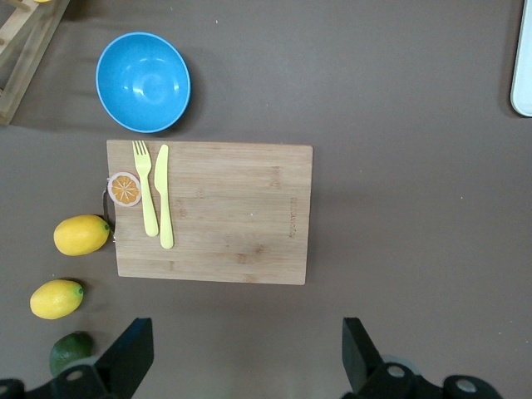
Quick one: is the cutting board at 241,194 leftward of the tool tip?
yes

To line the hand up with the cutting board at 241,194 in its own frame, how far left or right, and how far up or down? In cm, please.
3.5 to the left and 4.3 up

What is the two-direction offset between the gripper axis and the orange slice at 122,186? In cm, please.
23.2 to the left and 5.7 up

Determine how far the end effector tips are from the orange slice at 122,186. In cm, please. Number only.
44.2

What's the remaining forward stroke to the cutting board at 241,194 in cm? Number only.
37.2

